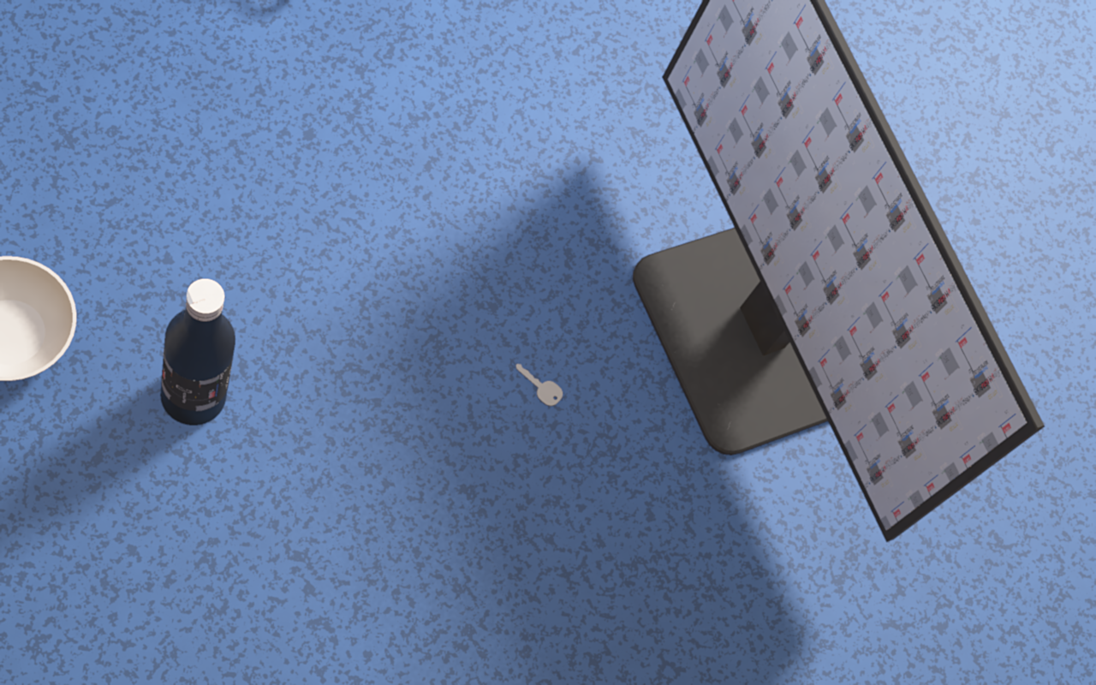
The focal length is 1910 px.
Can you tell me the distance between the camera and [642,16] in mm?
2023

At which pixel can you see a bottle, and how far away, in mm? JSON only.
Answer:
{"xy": [198, 357], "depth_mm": 1612}

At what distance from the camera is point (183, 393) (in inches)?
66.07

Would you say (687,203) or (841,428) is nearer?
(841,428)

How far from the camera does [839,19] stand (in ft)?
6.809

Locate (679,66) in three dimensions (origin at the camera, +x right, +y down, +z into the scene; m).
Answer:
(0.127, -0.266, 1.843)

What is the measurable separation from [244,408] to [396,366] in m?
0.149

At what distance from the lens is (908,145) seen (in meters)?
2.032

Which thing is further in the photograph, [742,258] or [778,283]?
[742,258]

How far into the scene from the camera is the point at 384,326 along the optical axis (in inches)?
71.94

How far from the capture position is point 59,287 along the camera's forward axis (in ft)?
5.703

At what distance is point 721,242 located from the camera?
6.327 ft

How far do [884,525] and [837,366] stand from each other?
151 mm

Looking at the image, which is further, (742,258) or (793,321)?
(742,258)

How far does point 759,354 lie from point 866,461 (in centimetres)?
19.9

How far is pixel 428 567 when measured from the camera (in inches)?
68.79

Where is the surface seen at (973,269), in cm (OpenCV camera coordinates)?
(44.3, -7.6, 199.2)

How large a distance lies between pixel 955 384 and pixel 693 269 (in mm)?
414

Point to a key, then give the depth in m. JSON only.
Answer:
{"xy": [544, 389], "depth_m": 1.835}
